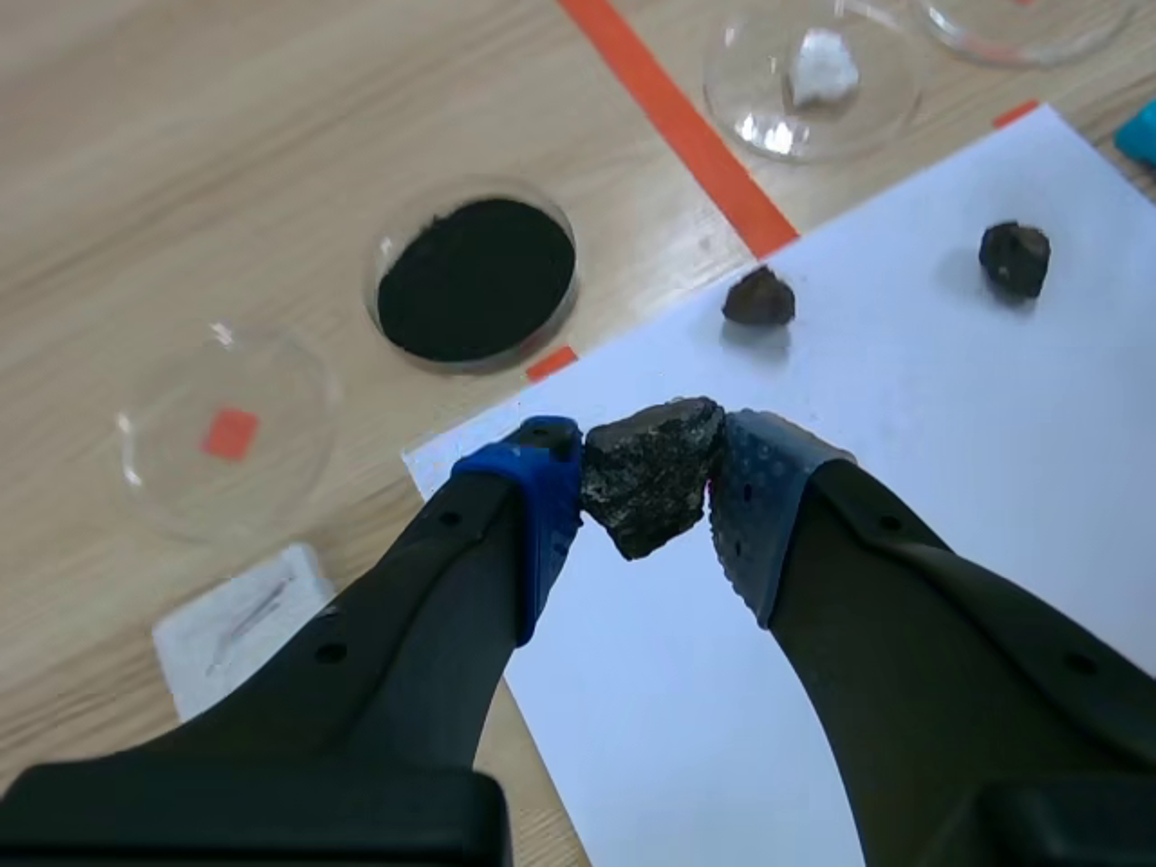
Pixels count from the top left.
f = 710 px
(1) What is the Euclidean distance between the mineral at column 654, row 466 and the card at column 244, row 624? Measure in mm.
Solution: 183 millimetres
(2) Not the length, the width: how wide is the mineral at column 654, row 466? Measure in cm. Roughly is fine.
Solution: 2 centimetres
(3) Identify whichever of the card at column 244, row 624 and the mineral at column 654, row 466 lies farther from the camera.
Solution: the card
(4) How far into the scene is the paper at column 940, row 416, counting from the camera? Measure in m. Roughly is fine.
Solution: 0.25 metres
